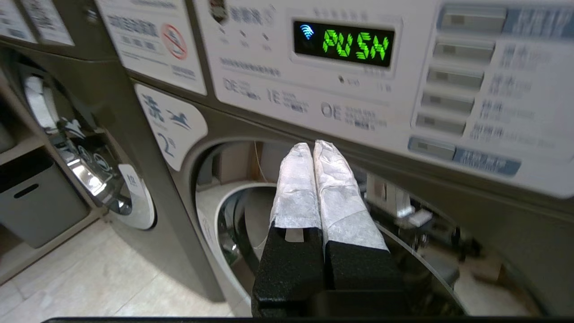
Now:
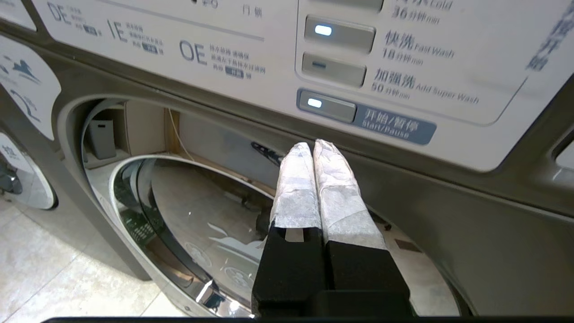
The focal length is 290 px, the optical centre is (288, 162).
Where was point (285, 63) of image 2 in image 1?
[403, 119]
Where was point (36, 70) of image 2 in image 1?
[191, 120]
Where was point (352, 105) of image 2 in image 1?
[452, 148]
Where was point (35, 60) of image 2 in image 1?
[194, 114]
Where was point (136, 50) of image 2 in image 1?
[286, 109]
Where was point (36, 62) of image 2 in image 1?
[194, 115]
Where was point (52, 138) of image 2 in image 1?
[178, 169]
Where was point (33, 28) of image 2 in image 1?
[204, 94]
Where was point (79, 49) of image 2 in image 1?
[236, 107]
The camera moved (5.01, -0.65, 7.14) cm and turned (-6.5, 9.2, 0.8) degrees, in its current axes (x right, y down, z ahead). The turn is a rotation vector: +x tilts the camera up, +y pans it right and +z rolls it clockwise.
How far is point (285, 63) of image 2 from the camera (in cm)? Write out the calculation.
Match in image 1: (403, 119)
Lens distortion: small
With the camera's turn undone = (403, 119) rotated by (6.5, -9.2, -0.8) degrees = (353, 86)
Shift in x = 353 - 285 = 68 px
Pixels from centre = 353 - 288 = 65 px
Depth = (focal length * move right - pixels from centre * move ahead) / shift = (290 * 5.01 - 65 * 7.14) / 68 = (1452.9 - 464.1) / 68 = 988.8 / 68 = 14.5 cm
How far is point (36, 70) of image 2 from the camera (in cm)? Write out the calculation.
Match in image 1: (191, 120)
Lens distortion: small
With the camera's turn undone = (191, 120) rotated by (6.5, -9.2, -0.8) degrees = (132, 83)
Shift in x = 132 - 36 = 96 px
Pixels from centre = 132 - 288 = -156 px
Depth = (focal length * move right - pixels from centre * move ahead) / shift = (290 * 5.01 - (-156) * 7.14) / 96 = (1452.9 - (-1113.84)) / 96 = 2566.74 / 96 = 26.7 cm
